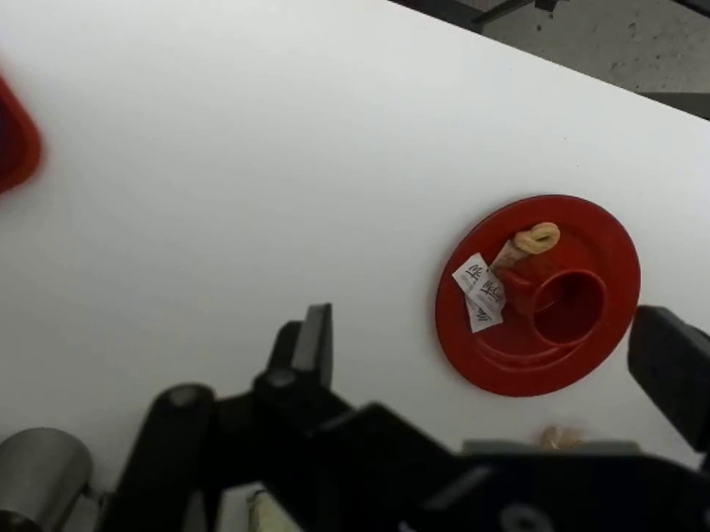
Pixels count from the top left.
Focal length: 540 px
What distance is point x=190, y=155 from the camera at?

roughly 55.7 centimeters

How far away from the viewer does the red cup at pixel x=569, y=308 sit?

roughly 64.7 centimeters

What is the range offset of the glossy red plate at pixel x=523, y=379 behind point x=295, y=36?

roughly 14.2 centimeters

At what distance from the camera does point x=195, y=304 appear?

roughly 60.3 centimeters

